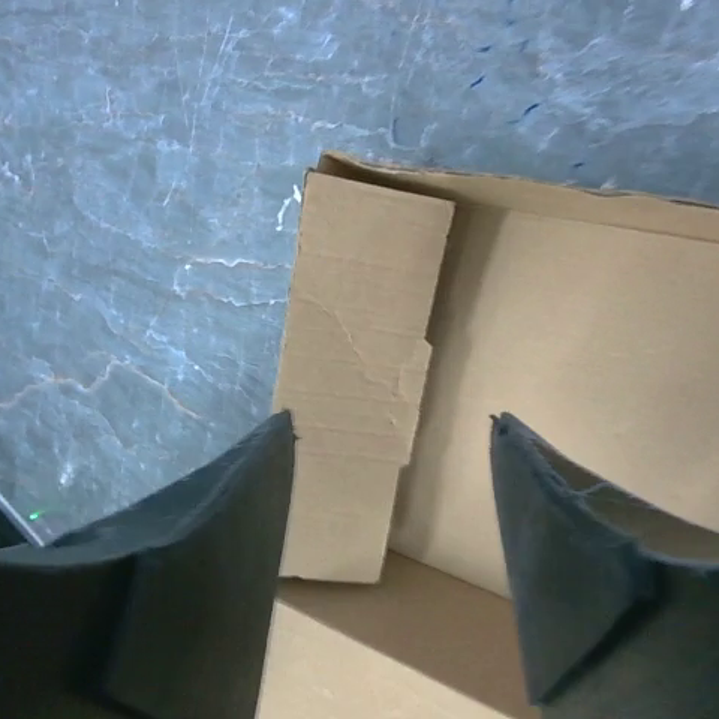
The sideways correction needed to align the end effector with the box near <686, 343> is 116 millimeters right.
The forward offset of the box near <686, 343> from the gripper's fingertips along the gripper's pointing direction is 69 millimeters.
